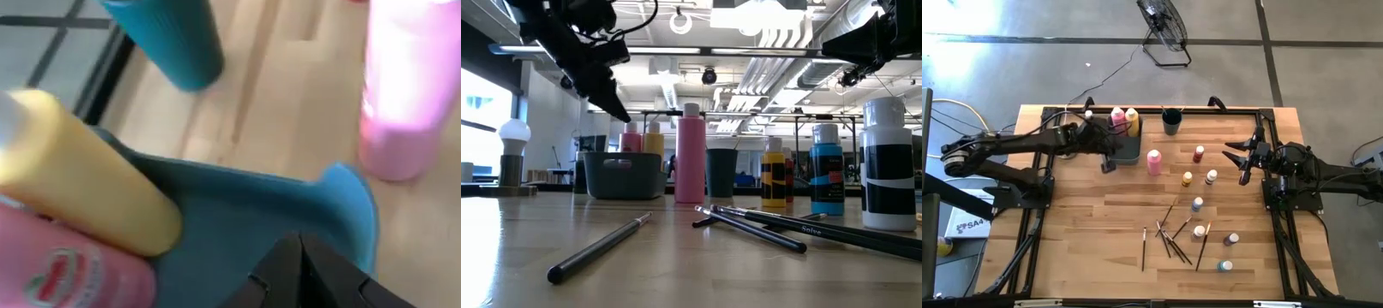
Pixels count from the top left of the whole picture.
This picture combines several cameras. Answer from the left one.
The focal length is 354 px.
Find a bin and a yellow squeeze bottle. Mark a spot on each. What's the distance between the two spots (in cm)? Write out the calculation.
Bin: at (245, 213), depth ~ 25.9 cm
Yellow squeeze bottle: at (71, 174), depth ~ 15.7 cm
Offset across the image ~ 7.5 cm
Depth offset = 25.9 - 15.7 = 10.2 cm
Straight-line distance = sqrt(offset across the image**2 + depth offset**2) = sqrt(7.5**2 + 10.2**2) = 12.7 cm
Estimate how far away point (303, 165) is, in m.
0.271
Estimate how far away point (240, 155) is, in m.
0.285
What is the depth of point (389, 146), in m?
0.209
